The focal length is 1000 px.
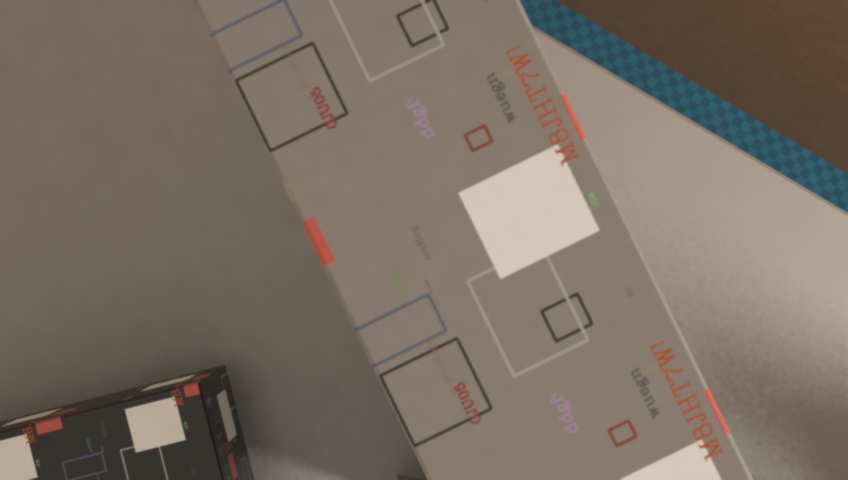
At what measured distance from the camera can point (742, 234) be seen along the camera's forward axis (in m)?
0.484

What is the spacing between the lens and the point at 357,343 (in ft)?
1.589

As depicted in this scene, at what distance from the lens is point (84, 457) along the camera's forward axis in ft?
1.400

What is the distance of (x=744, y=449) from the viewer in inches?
19.08

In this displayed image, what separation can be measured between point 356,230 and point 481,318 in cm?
2.7

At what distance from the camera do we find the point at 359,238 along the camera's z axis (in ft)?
0.591

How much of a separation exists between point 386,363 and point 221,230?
0.319 meters

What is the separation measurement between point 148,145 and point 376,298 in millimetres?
333

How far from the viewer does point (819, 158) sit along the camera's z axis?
1407mm

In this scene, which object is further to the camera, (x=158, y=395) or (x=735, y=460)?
(x=158, y=395)

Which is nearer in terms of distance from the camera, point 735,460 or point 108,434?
point 735,460

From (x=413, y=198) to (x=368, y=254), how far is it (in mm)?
13

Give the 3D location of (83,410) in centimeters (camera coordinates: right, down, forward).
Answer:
(-14.5, 7.3, 42.8)

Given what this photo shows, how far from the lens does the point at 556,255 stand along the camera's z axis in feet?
0.591

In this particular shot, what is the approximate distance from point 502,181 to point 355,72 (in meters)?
0.033

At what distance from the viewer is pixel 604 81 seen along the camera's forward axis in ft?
1.588

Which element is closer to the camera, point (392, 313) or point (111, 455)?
point (392, 313)

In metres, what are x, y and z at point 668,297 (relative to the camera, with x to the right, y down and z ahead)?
(0.118, 0.028, 0.484)

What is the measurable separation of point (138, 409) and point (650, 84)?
3.650 ft

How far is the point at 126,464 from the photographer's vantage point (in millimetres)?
427

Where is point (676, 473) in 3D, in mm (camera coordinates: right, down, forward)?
(45, 42, 180)
